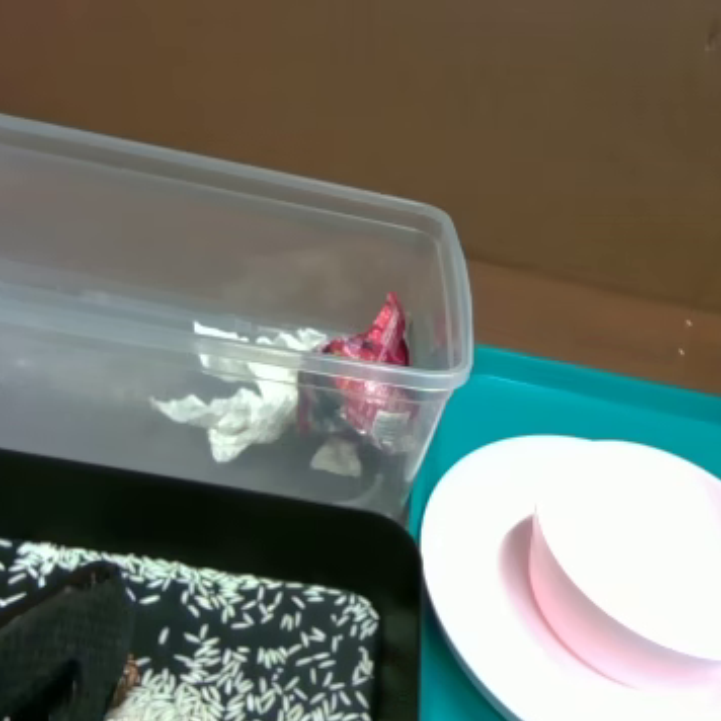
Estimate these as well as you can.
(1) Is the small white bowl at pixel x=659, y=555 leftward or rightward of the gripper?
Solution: Right
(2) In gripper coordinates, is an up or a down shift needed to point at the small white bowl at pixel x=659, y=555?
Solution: Down
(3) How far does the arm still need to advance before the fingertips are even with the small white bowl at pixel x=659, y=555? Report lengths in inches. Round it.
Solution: 6 in
